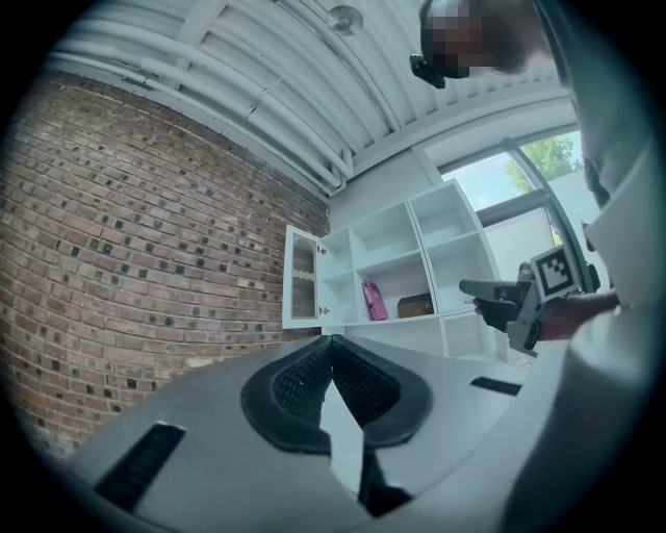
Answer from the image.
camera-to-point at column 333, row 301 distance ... 112.6 centimeters
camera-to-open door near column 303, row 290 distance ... 96.3 centimeters
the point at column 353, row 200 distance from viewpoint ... 155.4 centimeters
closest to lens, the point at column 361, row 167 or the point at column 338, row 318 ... the point at column 338, row 318
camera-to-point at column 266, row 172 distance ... 113.4 centimeters
